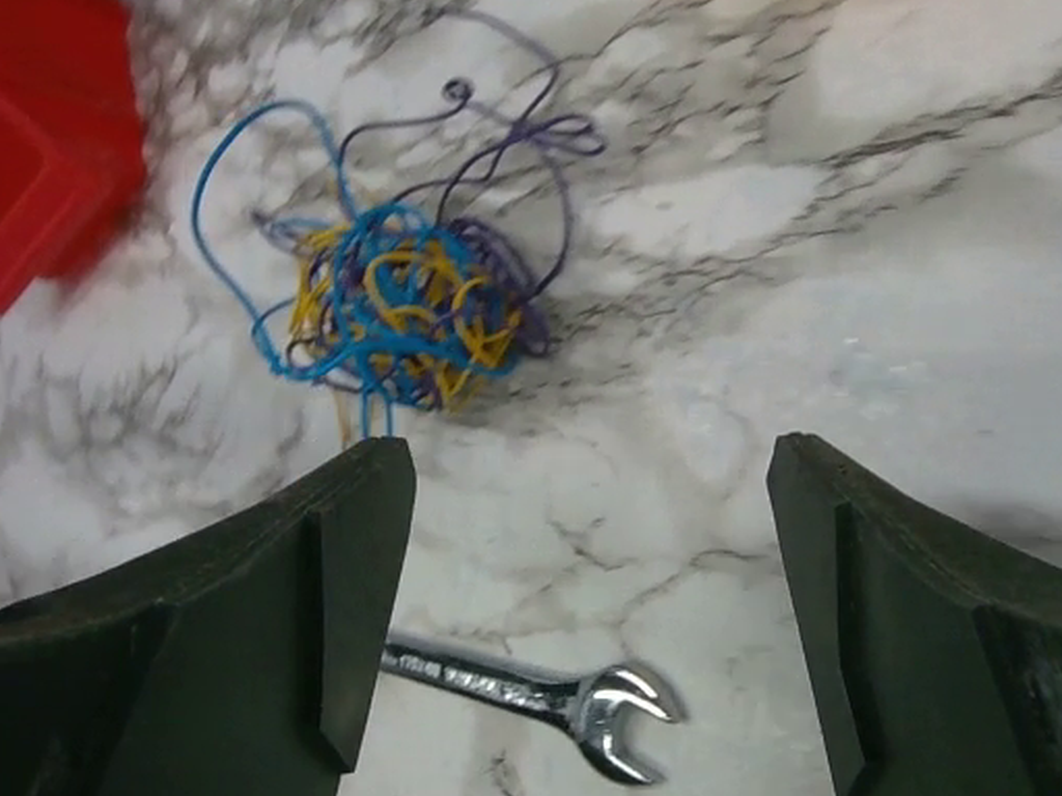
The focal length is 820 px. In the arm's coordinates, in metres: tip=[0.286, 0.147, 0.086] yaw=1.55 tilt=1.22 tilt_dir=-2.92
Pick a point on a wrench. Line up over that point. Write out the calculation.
Wrench: at (590, 705)
Where the gripper would land: (753, 487)
Gap right in the image ≈ -0.049 m
Gap up in the image ≈ -0.055 m
Image right, in the arm's axes = (cos(yaw), sin(yaw)) = (cos(1.55), sin(1.55)) = (0.021, 1.000)
Image up, in the arm's axes = (-sin(yaw), cos(yaw)) = (-1.000, 0.021)
Move = gap right × image right + gap up × image up = -0.049 × (0.021, 1.000) + (-0.055) × (-1.000, 0.021) = (0.054, -0.050) m
Goal = tip + move = (0.286, 0.147) + (0.054, -0.050) = (0.340, 0.097) m
Distance to move = √(0.054² + (-0.050)²) = 0.074 m
Lined up to begin with (within 0.02 m)? 0.074 ≥ 0.02, so no
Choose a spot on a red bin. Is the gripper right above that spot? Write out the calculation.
Red bin: at (46, 123)
Where the gripper would land: (753, 487)
Gap right in the image ≈ -0.321 m
Gap up in the image ≈ 0.183 m
Image right, in the arm's axes = (cos(yaw), sin(yaw)) = (cos(1.55), sin(1.55)) = (0.021, 1.000)
Image up, in the arm's axes = (-sin(yaw), cos(yaw)) = (-1.000, 0.021)
Move = gap right × image right + gap up × image up = -0.321 × (0.021, 1.000) + 0.183 × (-1.000, 0.021) = (-0.190, -0.317) m
Goal = tip + move = (0.286, 0.147) + (-0.190, -0.317) = (0.096, -0.170) m
Distance to move = √((-0.190)² + (-0.317)²) = 0.370 m
Lined up (within 0.02 m)? 0.370 ≥ 0.02, so no
